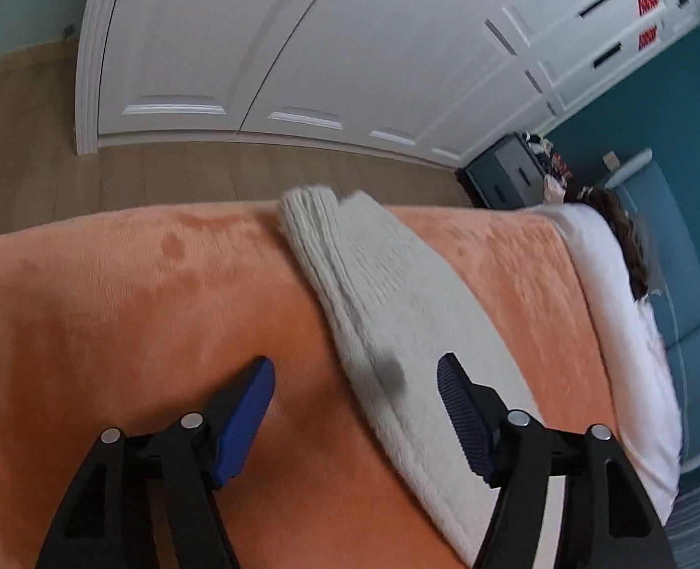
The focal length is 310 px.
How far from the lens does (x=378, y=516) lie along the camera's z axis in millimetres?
113

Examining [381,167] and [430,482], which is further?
[381,167]

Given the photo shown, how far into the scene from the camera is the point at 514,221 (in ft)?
1.35

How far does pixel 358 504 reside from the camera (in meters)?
0.11

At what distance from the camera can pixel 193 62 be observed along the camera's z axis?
47.0 centimetres

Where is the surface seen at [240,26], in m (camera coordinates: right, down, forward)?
(-0.230, -0.530, 0.433)

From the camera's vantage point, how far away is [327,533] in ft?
0.32

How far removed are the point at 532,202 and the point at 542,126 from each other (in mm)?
555

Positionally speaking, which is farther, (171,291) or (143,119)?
(143,119)

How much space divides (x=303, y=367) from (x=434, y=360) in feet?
0.26

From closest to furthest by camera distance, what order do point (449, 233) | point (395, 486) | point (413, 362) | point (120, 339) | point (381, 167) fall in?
point (120, 339)
point (395, 486)
point (413, 362)
point (449, 233)
point (381, 167)

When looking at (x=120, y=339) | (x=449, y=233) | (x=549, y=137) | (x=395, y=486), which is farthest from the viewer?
(x=549, y=137)

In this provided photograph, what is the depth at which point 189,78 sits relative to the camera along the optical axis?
0.51m

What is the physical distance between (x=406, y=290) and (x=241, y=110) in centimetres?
76.6

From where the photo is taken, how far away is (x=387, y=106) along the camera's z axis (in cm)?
88.1

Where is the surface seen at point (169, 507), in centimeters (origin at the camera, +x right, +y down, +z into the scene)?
(-3.8, 4.7, 4.3)

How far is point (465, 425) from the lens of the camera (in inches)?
3.36

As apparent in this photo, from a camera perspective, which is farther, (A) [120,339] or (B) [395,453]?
(B) [395,453]

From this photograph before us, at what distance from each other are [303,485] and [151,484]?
2.34 inches

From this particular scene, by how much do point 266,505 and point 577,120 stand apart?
2054 mm

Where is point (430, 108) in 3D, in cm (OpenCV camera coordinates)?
(29.1, -63.9, 95.1)

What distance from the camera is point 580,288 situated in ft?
1.93

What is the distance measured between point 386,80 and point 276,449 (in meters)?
0.94
